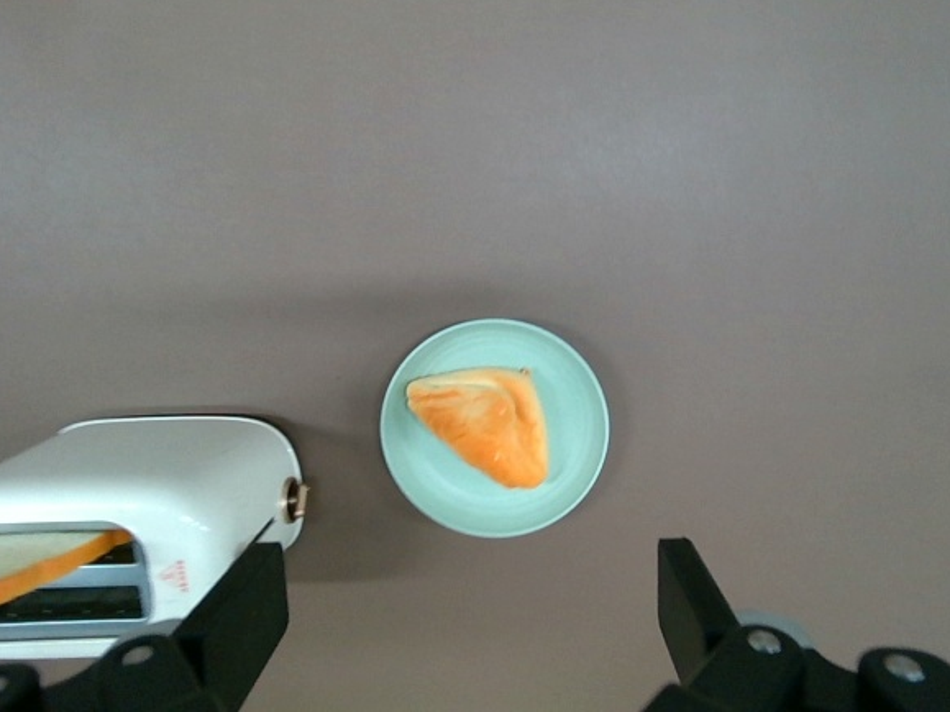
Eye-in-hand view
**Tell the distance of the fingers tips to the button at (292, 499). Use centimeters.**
44.6

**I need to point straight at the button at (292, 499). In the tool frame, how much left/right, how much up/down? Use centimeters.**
18.8 left / 15.3 down

